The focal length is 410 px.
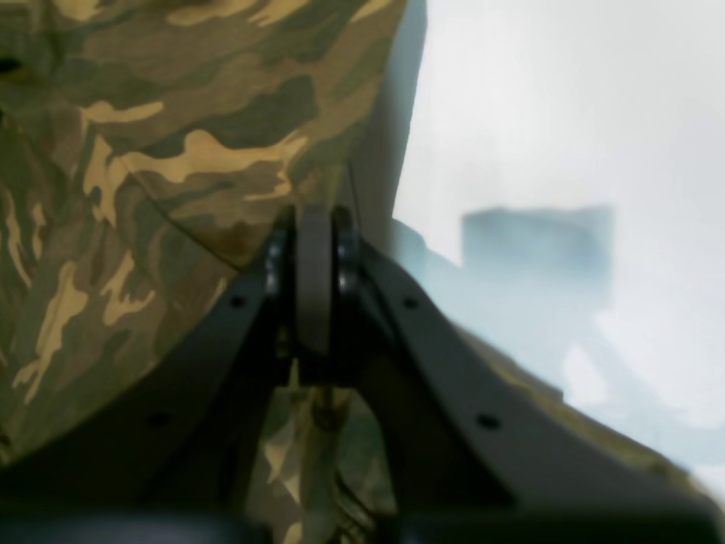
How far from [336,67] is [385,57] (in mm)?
15

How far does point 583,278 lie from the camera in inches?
5.36

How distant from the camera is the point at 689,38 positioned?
11.6 cm

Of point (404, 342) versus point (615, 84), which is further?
point (615, 84)

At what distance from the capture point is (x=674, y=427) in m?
0.14

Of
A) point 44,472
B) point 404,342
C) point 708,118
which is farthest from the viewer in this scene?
point 708,118

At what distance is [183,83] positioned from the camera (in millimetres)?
147

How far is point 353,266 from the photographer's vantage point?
9.3cm

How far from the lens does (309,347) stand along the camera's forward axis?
0.09 m

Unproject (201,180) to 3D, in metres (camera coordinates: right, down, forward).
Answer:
(-0.059, -0.034, 0.147)

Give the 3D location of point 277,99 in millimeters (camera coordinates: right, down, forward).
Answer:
(-29, -58, 137)

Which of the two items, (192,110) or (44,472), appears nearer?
(44,472)

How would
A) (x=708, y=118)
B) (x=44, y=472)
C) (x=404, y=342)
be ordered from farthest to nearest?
(x=708, y=118) > (x=404, y=342) > (x=44, y=472)

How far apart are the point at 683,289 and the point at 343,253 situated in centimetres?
10.4

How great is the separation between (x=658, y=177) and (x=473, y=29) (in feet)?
0.23

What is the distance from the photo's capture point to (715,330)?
130 mm

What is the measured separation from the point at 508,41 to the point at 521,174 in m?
0.04

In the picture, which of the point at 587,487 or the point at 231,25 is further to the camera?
the point at 231,25

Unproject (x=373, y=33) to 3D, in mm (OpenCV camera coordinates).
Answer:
(3, -74, 130)

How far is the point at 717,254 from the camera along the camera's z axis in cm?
12.5

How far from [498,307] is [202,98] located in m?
0.13

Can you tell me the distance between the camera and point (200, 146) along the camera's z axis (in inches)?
5.78
